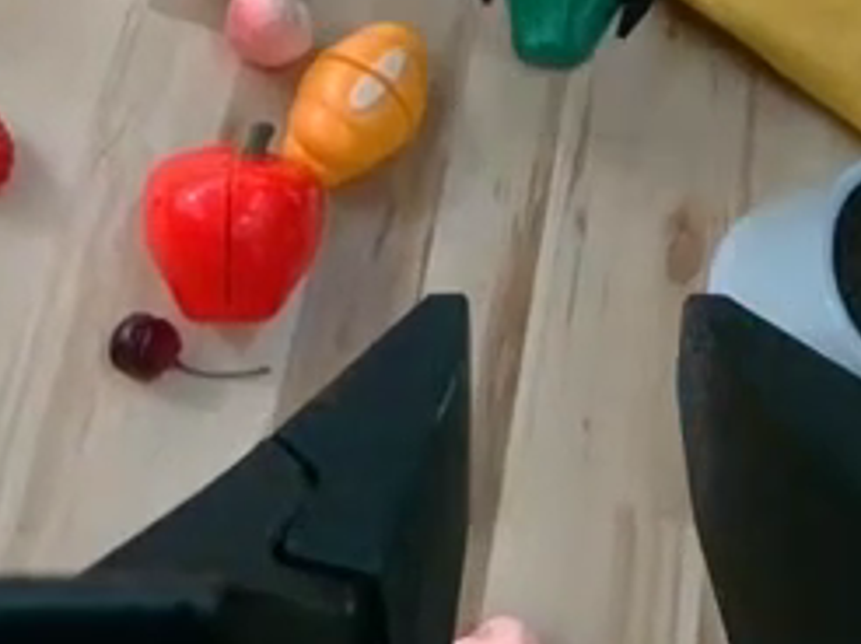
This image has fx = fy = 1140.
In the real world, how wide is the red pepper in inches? It's about 2.3 inches across.
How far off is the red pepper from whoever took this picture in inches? I'd estimate 14.1 inches.
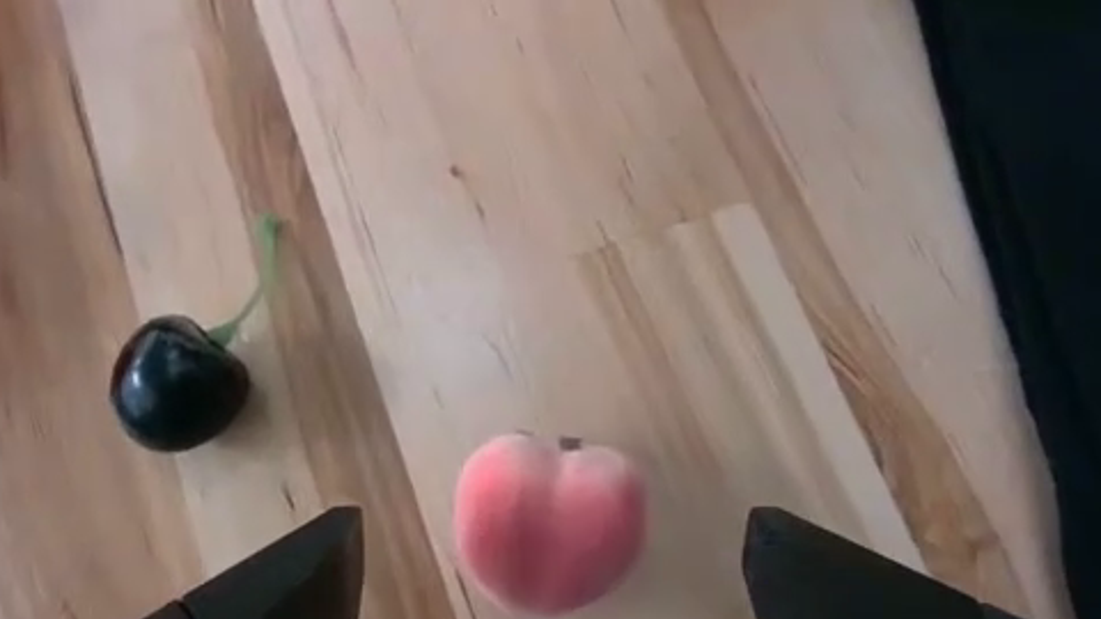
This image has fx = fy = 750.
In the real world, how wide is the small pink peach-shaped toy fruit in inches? It's about 1.2 inches across.
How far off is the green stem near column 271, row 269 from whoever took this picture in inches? I'd estimate 6.2 inches.
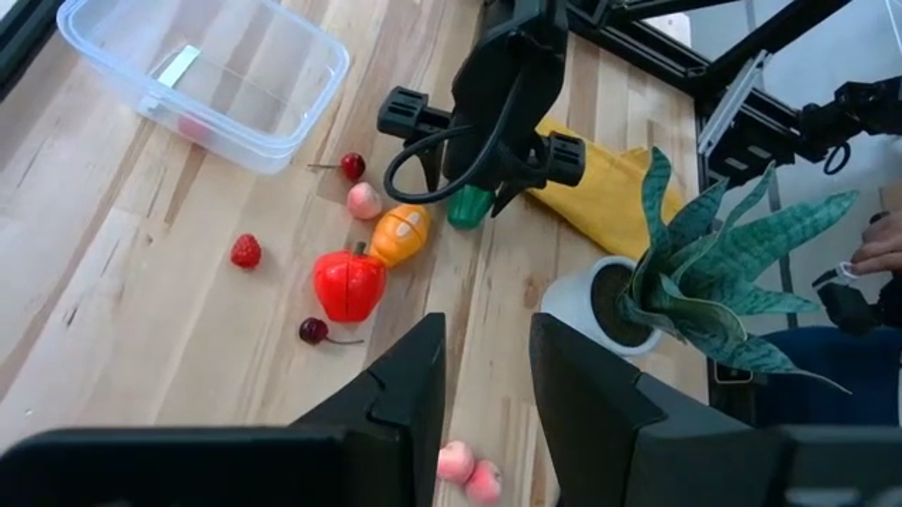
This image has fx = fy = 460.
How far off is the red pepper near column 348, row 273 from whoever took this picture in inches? I'd estimate 14.1 inches.
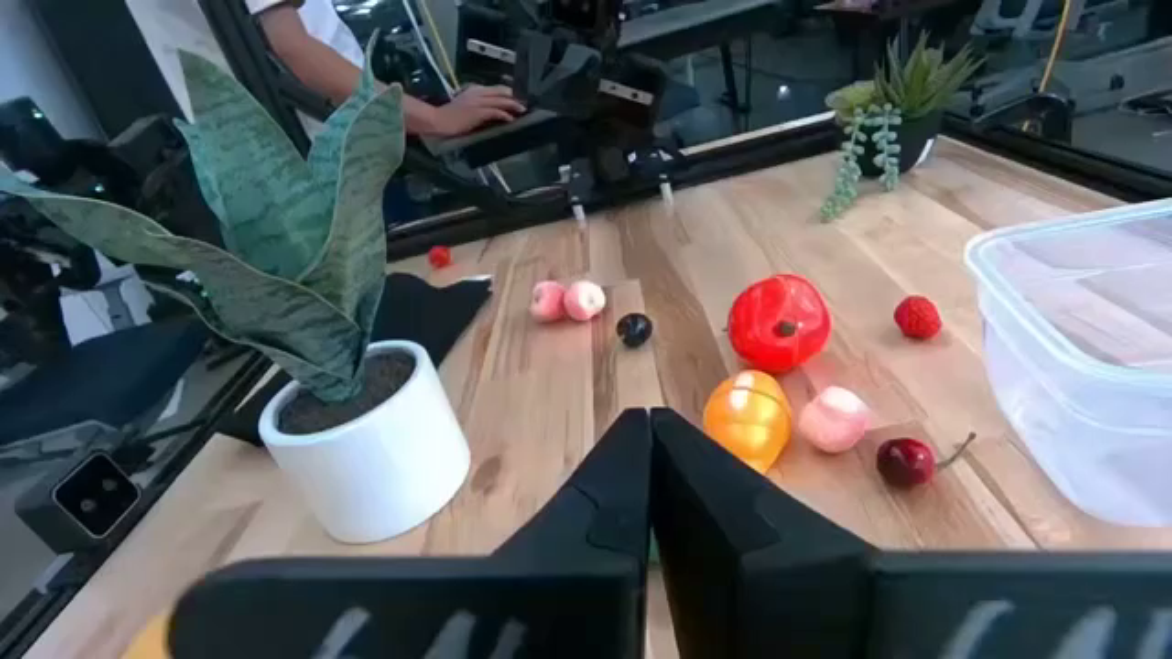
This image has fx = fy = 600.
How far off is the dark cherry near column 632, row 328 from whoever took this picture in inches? I'd estimate 16.9 inches.
